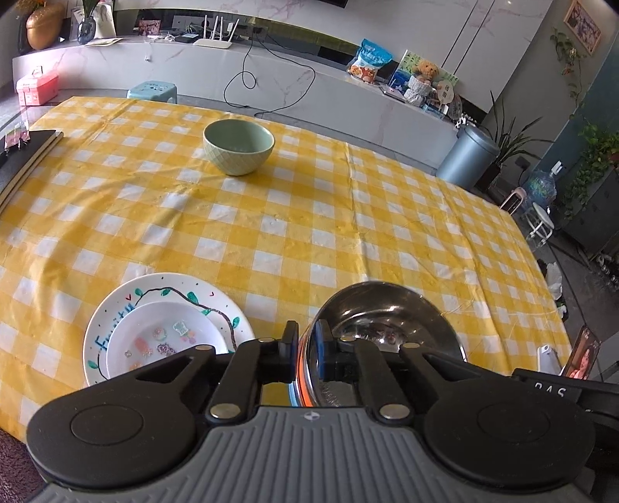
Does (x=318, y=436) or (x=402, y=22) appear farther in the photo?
(x=402, y=22)

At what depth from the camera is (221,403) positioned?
6.1 centimetres

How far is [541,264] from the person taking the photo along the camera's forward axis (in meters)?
0.84

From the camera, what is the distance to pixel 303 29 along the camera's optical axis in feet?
3.99

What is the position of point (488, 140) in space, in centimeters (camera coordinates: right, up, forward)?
(97.0, 64.1, 125.8)

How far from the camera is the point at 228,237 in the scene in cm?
29.9

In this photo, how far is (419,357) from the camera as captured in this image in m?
0.09

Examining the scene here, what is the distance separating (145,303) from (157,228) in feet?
0.35

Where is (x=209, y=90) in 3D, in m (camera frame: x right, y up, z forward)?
(-0.518, 0.860, 1.237)

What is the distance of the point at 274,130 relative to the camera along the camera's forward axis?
1.560 ft

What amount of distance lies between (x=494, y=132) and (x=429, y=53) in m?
0.72

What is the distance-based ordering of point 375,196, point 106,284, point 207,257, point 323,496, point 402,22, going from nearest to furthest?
point 323,496, point 106,284, point 207,257, point 375,196, point 402,22

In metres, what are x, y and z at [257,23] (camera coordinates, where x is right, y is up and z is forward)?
(-0.290, 1.277, 1.164)

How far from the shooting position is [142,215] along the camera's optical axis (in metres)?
0.28

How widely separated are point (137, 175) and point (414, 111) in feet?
4.83

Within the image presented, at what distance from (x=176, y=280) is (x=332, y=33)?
63.10 inches

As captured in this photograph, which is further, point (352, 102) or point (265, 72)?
point (352, 102)

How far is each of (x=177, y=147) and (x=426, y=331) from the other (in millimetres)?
389

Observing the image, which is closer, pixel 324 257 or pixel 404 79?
pixel 324 257

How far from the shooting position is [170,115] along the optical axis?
417 mm

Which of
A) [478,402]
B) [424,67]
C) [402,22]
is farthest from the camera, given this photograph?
[424,67]

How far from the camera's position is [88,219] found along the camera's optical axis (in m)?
0.25

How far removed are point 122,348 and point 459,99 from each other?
1.96 metres
